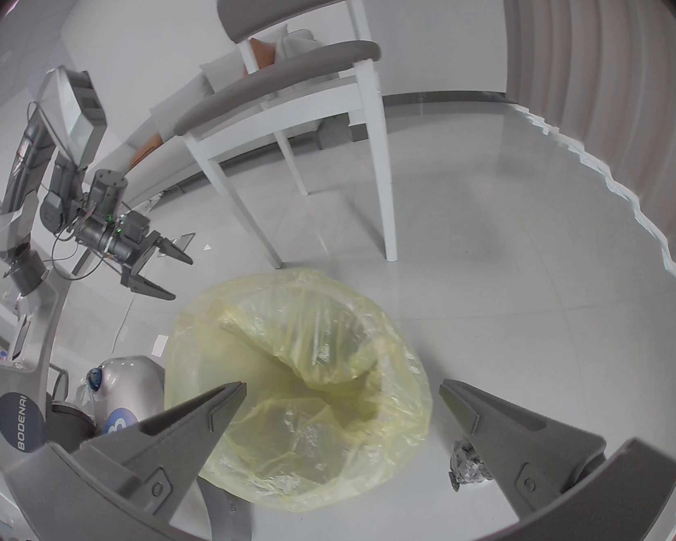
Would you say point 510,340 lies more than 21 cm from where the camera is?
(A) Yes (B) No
A
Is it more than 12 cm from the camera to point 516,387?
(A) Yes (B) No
A
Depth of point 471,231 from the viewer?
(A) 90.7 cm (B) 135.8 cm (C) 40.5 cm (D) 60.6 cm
D
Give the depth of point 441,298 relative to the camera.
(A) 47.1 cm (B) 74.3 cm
A
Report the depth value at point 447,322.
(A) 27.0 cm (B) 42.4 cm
B
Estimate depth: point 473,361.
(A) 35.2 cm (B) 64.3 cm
A
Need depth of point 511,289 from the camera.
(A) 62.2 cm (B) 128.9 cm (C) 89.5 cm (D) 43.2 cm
D
